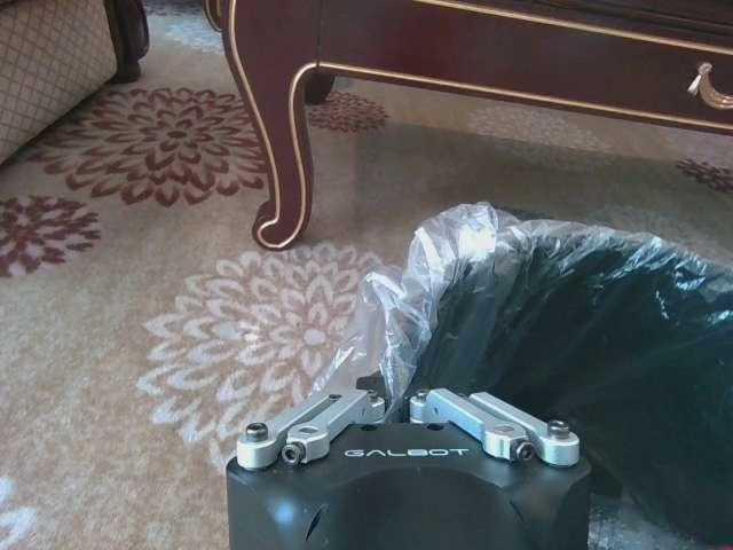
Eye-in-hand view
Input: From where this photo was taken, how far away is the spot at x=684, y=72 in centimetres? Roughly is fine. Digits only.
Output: 60
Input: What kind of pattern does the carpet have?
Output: Large flower-like bursts of petals
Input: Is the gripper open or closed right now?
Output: The gripper looks closed, with its fingers brought together near the middle.
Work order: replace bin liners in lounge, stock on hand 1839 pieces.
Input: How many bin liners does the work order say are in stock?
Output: The work order lists 1839 pieces in stock.
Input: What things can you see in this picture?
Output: There is a lined bin, a dark wooden piece of furniture with gold trim, part of an upholstered seat, a carpet and a robot gripper.
